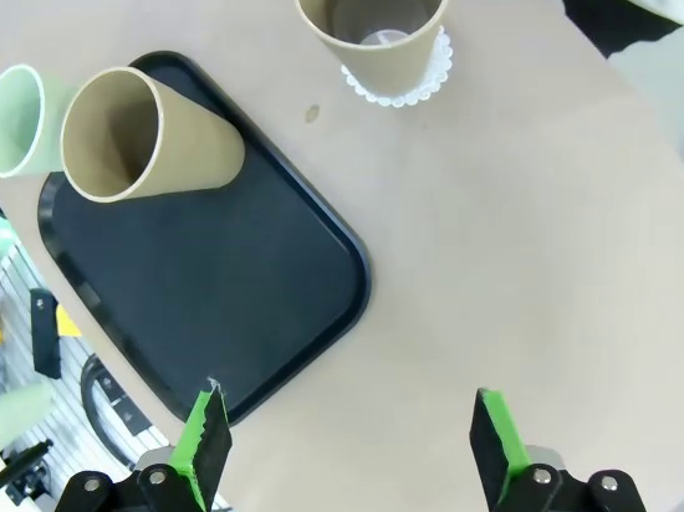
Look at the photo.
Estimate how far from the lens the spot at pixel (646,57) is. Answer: 107.7 centimeters
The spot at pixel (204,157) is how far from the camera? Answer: 30.8 centimeters
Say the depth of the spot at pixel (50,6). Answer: 42.1 centimeters
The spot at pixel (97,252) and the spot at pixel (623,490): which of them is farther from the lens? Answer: the spot at pixel (97,252)
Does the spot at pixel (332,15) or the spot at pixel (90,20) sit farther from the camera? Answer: the spot at pixel (90,20)
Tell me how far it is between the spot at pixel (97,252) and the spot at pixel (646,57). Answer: 149.3 centimeters
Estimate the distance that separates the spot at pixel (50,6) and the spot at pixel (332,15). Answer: 41.2 centimeters
